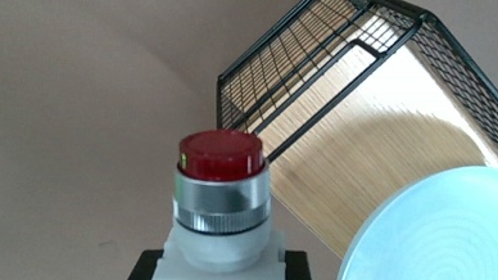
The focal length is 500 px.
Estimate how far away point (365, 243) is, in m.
0.330
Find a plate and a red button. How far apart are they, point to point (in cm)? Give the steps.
Plate: at (462, 253), depth ≈ 35.5 cm
Red button: at (220, 154), depth ≈ 13.2 cm
Gap across the image ≈ 18.3 cm
Depth gap = 35.5 - 13.2 = 22.3 cm
Distance = sqrt(gap across the image^2 + depth gap^2) = sqrt(18.3^2 + 22.3^2) = 28.8 cm
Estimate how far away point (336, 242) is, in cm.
40.2
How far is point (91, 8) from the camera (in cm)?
48.9
